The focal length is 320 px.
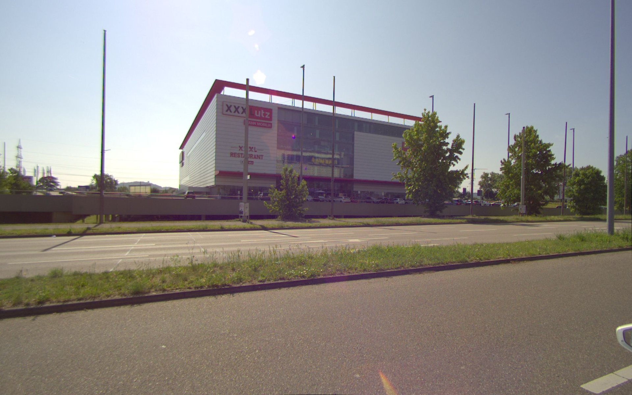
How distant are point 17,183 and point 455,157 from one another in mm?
61451

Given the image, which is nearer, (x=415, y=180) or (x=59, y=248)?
(x=59, y=248)

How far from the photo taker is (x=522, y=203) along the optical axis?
119ft

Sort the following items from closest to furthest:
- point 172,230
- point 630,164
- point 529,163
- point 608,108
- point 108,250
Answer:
point 108,250 < point 608,108 < point 172,230 < point 529,163 < point 630,164

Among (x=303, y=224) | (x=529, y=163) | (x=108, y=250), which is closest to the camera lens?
(x=108, y=250)

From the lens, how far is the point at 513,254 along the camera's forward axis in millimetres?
7819

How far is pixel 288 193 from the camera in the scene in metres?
25.5

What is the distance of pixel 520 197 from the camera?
36475mm

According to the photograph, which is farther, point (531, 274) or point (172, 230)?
point (172, 230)

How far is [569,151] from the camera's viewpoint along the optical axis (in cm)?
5472

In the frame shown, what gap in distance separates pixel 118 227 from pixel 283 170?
12797 mm

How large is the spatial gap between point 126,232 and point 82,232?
5.87ft

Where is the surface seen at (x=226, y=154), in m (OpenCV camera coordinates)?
(-22.52, -10.72, 79.62)

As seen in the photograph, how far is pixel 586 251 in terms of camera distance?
888cm

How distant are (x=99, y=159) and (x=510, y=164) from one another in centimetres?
4139

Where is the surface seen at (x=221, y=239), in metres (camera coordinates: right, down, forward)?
(-3.70, 1.46, 12.33)

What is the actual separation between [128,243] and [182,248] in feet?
8.68

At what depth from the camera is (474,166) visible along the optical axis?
110 feet

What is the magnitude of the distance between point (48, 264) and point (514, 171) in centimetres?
4298

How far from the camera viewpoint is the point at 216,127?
7850 centimetres

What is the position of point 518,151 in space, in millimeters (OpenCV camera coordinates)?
(23563, -5470, 38067)

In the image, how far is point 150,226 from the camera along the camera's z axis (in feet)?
54.9

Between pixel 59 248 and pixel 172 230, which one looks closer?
pixel 59 248
